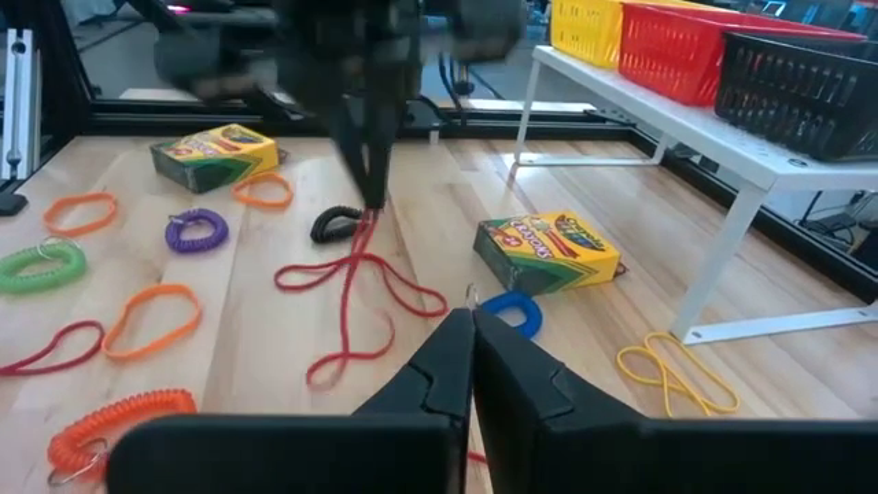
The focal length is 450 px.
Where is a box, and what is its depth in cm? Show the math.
Position in the image: (546, 254)
Opposite edges: (485, 260), (610, 244)
Size in the image = √((610 − 485)² + (260 − 244)²) = 126 px
Physical size ≈ 10.5 cm
Distance from the camera = focal length × physical size / size in the image = 450 × 10.5 / 126 = 37.5 cm
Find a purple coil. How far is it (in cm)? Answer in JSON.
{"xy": [202, 244], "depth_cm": 34.8}
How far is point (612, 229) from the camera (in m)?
0.447
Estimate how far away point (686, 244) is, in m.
0.436
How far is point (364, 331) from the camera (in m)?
0.298
